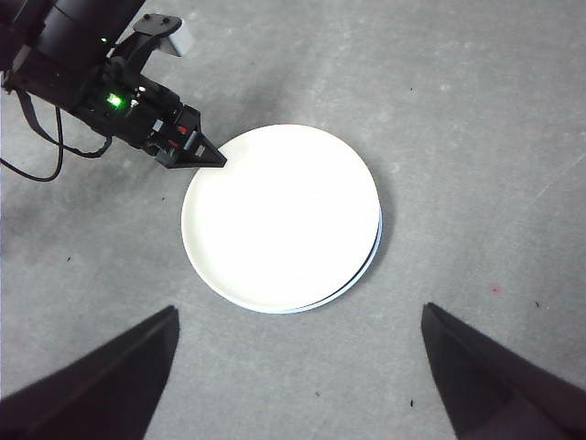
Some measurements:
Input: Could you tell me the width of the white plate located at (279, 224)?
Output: About 21.0 cm.
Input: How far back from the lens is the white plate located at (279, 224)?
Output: About 45.1 cm.
